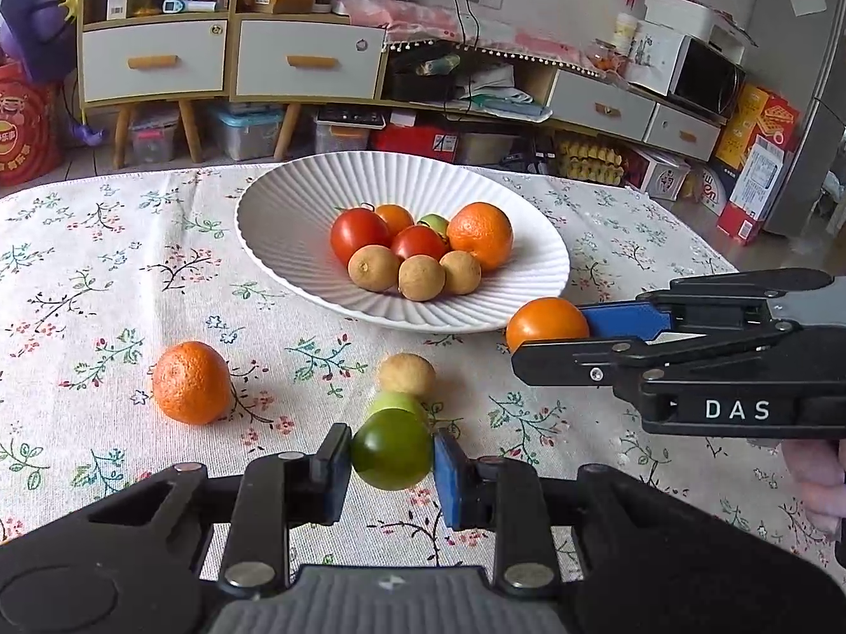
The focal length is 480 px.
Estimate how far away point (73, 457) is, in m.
0.170
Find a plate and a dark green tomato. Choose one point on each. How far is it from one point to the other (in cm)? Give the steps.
Plate: at (278, 224), depth ≈ 28.2 cm
Dark green tomato: at (391, 448), depth ≈ 14.8 cm
Gap in the image plane ≈ 12.3 cm
Depth gap = 28.2 - 14.8 = 13.4 cm
Straight-line distance = √(gap in the image plane² + depth gap²) = √(12.3² + 13.4²) = 18.2 cm
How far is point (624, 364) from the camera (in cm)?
14.3
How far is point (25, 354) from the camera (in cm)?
20.4
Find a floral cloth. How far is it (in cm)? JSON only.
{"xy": [56, 288], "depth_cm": 24.6}
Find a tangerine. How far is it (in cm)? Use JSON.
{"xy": [191, 383], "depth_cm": 18.5}
